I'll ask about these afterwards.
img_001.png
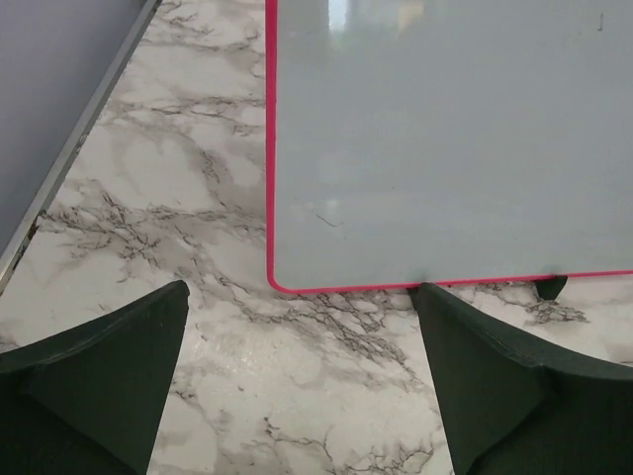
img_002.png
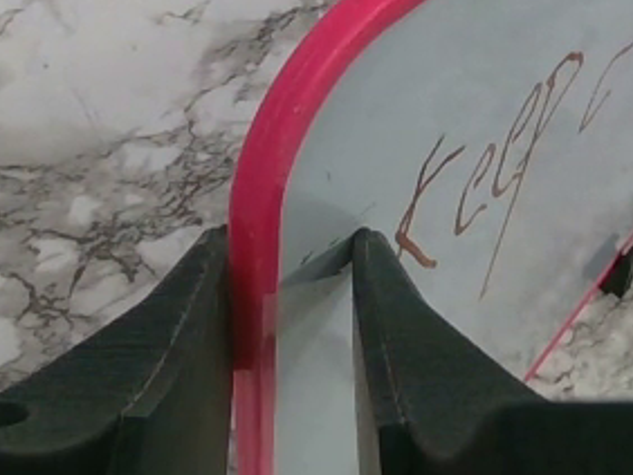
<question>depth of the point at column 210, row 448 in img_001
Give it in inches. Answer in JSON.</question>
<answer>{"result_in": 12.2}</answer>
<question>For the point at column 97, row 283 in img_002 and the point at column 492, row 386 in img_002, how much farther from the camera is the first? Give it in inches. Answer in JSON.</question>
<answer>{"result_in": 11.6}</answer>
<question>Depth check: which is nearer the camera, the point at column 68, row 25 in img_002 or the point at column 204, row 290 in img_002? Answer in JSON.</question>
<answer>{"result": "point at column 204, row 290 in img_002"}</answer>
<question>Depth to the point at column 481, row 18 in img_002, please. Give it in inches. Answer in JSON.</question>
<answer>{"result_in": 5.6}</answer>
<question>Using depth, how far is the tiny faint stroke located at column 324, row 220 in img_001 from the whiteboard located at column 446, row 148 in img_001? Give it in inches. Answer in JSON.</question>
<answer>{"result_in": 3.8}</answer>
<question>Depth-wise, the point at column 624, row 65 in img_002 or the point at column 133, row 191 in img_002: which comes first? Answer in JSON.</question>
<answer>{"result": "point at column 624, row 65 in img_002"}</answer>
